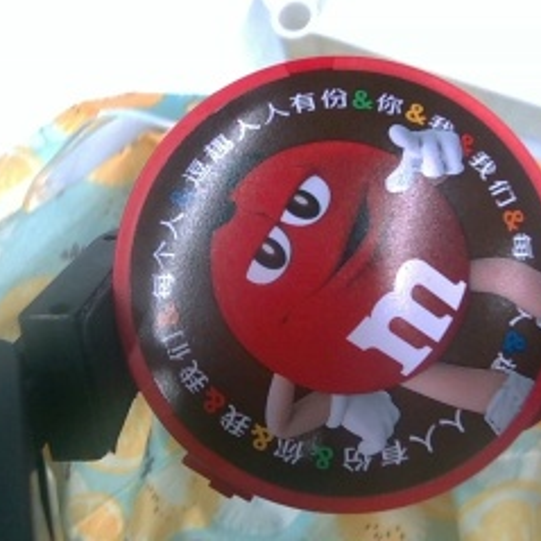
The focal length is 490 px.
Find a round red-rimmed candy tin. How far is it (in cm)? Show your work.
Position in the image: (342, 259)
Edge pixels: (344, 57), (344, 510)
Size in the image = 510 − 57 = 453 px
True size ≈ 7.3 cm
Depth = focal length × true size / size in the image = 490 × 7.3 / 453 = 7.9 cm
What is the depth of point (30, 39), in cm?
24.3
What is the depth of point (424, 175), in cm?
8.2
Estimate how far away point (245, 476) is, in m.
0.081
